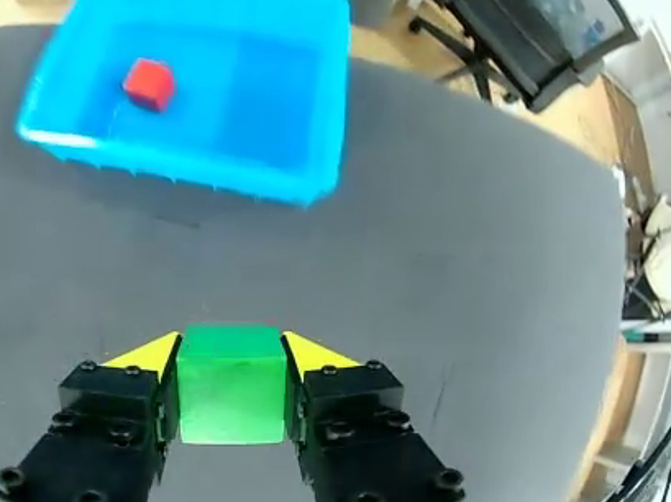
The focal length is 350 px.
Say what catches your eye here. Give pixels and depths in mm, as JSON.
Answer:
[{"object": "green cube", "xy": [230, 384], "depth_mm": 94}, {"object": "box", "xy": [184, 141], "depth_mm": 246}]

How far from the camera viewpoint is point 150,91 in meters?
0.213

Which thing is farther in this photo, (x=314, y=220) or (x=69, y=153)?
(x=314, y=220)

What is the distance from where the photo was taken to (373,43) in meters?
1.115

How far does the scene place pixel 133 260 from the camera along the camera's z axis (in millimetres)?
231

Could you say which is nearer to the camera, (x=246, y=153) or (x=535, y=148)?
(x=246, y=153)

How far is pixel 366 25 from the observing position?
1.091 m

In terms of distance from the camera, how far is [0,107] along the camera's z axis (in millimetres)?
194

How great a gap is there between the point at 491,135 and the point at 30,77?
479mm

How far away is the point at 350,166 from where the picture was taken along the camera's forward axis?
282 mm

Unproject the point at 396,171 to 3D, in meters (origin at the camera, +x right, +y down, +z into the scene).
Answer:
(0.054, -0.067, 0.293)

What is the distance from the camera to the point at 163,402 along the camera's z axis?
0.254 feet

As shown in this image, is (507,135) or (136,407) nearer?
(136,407)

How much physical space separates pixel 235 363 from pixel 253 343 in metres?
0.012

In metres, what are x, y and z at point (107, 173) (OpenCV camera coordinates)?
(-0.179, -0.060, 0.227)

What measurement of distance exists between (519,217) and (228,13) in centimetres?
34.1

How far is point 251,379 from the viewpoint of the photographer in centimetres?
9.6

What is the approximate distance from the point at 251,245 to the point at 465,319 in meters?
0.201
